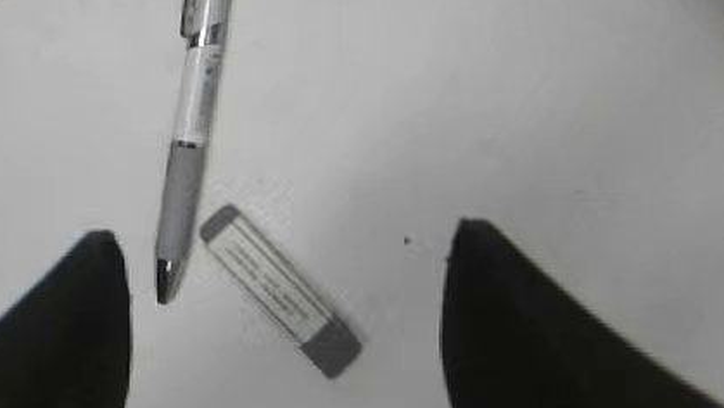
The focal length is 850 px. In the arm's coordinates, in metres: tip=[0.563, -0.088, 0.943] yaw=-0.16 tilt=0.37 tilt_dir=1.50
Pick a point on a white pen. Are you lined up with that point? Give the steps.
White pen: pixel (192, 78)
Going straight down, the gripper lands at: (295, 165)
Error right in the image ≈ -0.033 m
Error up in the image ≈ 0.028 m
Image right, in the arm's axes = (cos(yaw), sin(yaw)) = (cos(-0.16), sin(-0.16)) = (0.987, -0.159)
Image up, in the arm's axes = (-sin(yaw), cos(yaw)) = (0.159, 0.987)
Move = error right × image right + error up × image up = -0.033 × (0.987, -0.159) + 0.028 × (0.159, 0.987) = (-0.028, 0.033) m
Goal = tip + move = (0.563, -0.088) + (-0.028, 0.033) = (0.535, -0.055) m
Length of the move = √((-0.028)² + 0.033²) = 0.043 m
Lined up (within 0.02 m)? 0.043 ≥ 0.02, so no
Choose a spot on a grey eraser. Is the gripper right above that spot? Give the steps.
Grey eraser: pixel (280, 293)
Going straight down, the gripper lands at: (295, 165)
Error right in the image ≈ -0.004 m
Error up in the image ≈ -0.039 m
Image right, in the arm's axes = (cos(yaw), sin(yaw)) = (cos(-0.16), sin(-0.16)) = (0.987, -0.159)
Image up, in the arm's axes = (-sin(yaw), cos(yaw)) = (0.159, 0.987)
Move = error right × image right + error up × image up = -0.004 × (0.987, -0.159) + (-0.039) × (0.159, 0.987) = (-0.010, -0.038) m
Goal = tip + move = (0.563, -0.088) + (-0.010, -0.038) = (0.553, -0.126) m
Length of the move = √((-0.010)² + (-0.038)²) = 0.039 m
Lined up (within 0.02 m)? 0.039 ≥ 0.02, so no
